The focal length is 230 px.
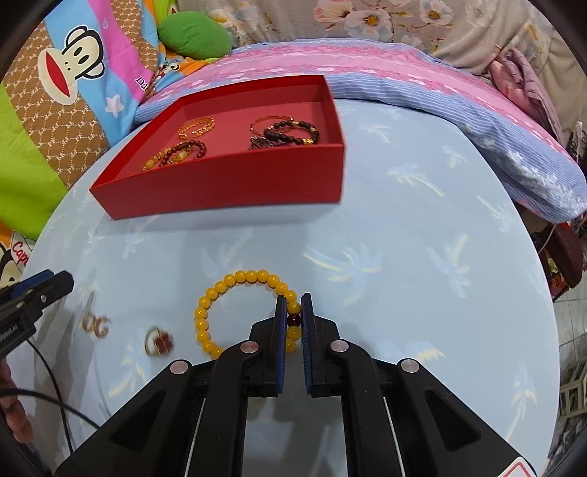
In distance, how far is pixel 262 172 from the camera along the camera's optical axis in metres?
0.146

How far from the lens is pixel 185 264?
5.94 inches

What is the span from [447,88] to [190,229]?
0.540 m

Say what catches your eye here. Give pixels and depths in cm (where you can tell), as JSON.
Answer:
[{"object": "gold ring", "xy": [159, 341]}, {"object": "red tray", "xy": [228, 184], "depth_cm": 15.5}, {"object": "yellow bead bracelet", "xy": [220, 288]}, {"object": "black cable", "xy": [55, 400]}]

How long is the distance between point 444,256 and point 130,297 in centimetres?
23.3

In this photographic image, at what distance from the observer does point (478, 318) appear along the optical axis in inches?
4.14

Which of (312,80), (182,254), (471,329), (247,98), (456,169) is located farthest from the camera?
(247,98)

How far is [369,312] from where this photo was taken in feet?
0.394

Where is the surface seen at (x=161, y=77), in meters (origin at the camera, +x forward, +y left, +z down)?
(0.446, 0.393, -0.500)

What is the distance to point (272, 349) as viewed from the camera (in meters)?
0.075

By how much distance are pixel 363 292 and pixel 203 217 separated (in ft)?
0.442

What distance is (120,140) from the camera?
0.360 metres

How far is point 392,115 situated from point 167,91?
1.803ft

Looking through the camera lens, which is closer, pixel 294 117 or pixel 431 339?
pixel 431 339

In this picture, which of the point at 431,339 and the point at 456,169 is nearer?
the point at 431,339

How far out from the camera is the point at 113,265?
15.8 cm

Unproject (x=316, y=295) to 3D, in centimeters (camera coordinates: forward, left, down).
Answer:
(13.0, -1.3, 2.8)

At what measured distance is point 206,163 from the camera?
0.452 ft
